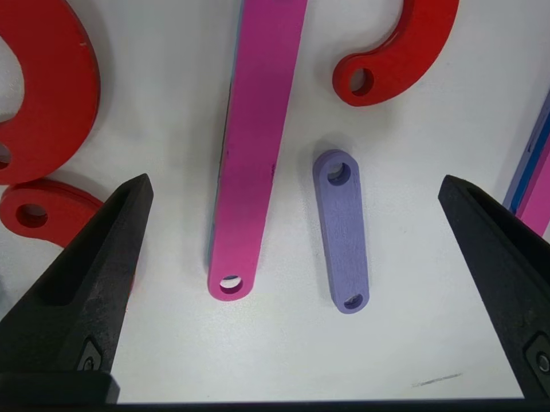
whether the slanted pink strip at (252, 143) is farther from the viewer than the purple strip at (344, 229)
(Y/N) N
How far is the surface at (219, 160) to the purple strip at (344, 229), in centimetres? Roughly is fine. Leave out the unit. 6
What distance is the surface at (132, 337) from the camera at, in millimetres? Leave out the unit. 169
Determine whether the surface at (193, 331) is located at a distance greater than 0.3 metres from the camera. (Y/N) N
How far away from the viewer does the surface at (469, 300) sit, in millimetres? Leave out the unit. 218
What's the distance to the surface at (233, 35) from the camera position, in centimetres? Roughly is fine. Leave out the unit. 12
